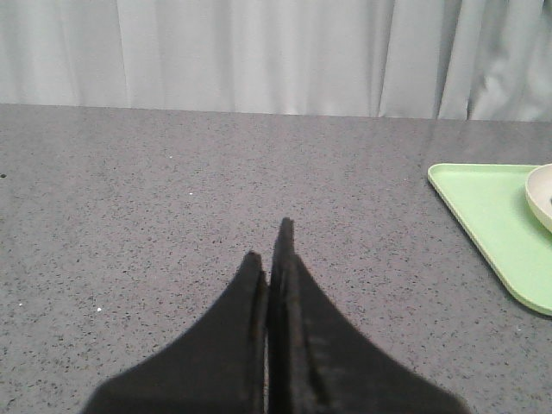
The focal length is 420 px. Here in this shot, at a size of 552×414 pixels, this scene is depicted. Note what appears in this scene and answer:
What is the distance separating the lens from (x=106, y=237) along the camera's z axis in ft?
1.421

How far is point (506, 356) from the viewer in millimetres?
329

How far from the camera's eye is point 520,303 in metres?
0.380

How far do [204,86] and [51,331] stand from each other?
1.627ft

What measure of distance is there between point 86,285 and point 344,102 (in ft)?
1.761

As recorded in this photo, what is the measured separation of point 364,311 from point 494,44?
58.2 cm

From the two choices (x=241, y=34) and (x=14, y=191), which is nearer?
(x=14, y=191)

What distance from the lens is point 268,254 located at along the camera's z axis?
421 millimetres

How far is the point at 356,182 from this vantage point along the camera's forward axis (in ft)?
1.824

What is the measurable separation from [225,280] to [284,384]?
0.316m

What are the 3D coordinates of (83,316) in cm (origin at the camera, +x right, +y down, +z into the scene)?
(-15.6, 10.4, 34.5)

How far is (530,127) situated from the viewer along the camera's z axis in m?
0.760

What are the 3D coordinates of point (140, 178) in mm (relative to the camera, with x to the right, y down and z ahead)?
(-174, -11, 539)

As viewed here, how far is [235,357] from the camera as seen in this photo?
6.7 cm

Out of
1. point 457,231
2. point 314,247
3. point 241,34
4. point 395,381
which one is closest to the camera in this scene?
point 395,381

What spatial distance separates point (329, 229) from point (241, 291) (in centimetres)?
37.2

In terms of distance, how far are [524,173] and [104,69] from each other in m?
0.667

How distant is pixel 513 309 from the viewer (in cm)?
37.3

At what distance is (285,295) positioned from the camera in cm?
9.7

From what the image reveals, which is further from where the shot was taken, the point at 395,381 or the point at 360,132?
the point at 360,132

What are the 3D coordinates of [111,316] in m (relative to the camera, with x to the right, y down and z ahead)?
(-0.134, 0.104, 0.346)

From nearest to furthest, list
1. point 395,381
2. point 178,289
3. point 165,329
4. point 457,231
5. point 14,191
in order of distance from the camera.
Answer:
point 395,381 → point 165,329 → point 178,289 → point 457,231 → point 14,191

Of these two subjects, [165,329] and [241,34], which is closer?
[165,329]
